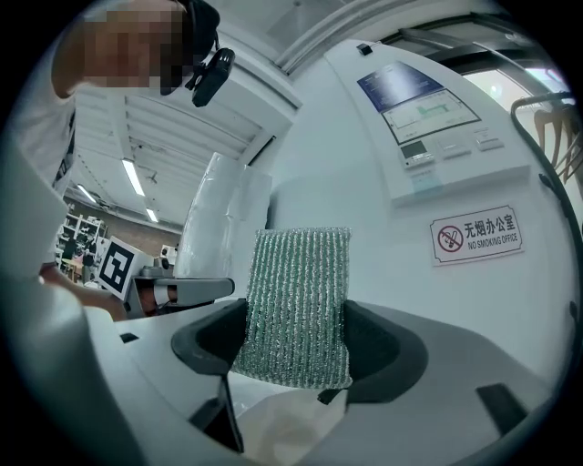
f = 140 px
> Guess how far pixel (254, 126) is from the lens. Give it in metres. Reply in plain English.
Pixel (254, 126) sits 1.258 m from the camera.
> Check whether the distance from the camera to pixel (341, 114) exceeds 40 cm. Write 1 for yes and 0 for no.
1
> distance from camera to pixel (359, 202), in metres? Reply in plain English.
Pixel (359, 202) has a depth from the camera of 0.431 m.
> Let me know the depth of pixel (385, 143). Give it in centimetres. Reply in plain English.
The distance from the camera to pixel (385, 143) is 35.4 cm.
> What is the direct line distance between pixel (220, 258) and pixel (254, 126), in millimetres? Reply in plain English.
The vector from pixel (220, 258) to pixel (254, 126) has a length of 1473 mm.
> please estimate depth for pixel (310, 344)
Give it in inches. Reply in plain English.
The camera sees pixel (310, 344) at a depth of 2.7 in.
